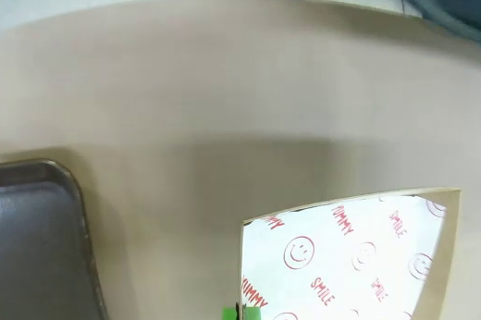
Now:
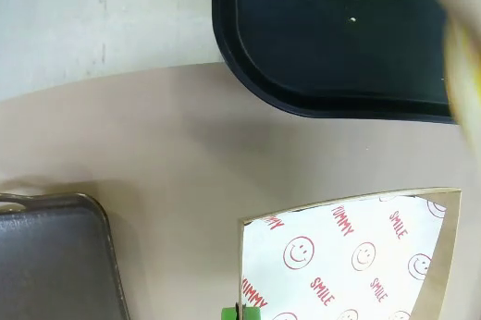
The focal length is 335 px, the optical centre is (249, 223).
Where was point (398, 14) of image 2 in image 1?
out of view
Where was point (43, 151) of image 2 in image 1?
[5, 109]
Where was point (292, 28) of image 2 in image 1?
out of view
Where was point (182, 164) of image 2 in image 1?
[184, 124]
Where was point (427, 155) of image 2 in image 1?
[469, 133]
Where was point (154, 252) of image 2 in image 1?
[143, 243]
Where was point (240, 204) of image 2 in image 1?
[259, 180]
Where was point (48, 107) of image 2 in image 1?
[15, 53]
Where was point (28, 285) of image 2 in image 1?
out of view
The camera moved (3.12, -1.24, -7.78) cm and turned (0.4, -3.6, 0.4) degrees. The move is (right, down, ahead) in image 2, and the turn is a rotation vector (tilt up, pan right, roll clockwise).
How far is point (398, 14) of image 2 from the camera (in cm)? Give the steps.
Same point in image 1: out of view, so can't triangulate
Estimated depth ≈ 26.7 cm
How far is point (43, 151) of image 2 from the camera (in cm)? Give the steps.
Same point in image 1: (5, 109)
Lens distortion: too large to triangulate
Estimated depth ≈ 29.1 cm
